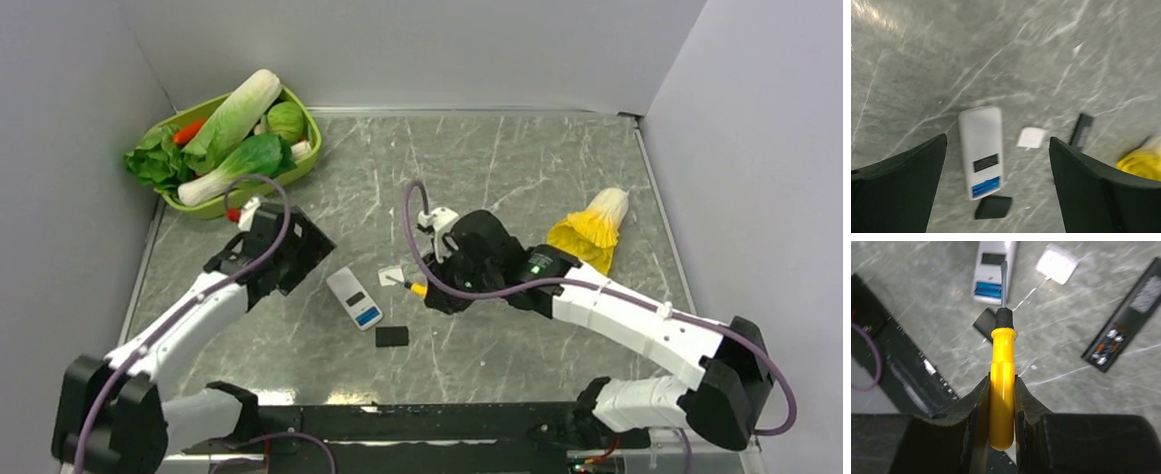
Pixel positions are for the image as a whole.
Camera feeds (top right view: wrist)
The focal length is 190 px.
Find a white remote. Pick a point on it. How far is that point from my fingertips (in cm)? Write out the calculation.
Where the fingertips would meet: at (997, 140), depth ≈ 14.9 cm
White remote: at (977, 131), depth ≈ 23.2 cm
Ahead = object depth − fingertip depth = 23.2 − 14.9 = 8.3 cm
Right of the fingertips ≈ -2.8 cm
Down from the fingertips ≈ -0.1 cm
Straight-line distance = √(ahead² + right² + down²) = √(8.3² + (-2.8)² + (-0.1)²) = 8.8 cm
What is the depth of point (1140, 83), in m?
0.453
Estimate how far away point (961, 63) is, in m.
0.216
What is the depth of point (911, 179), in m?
0.095
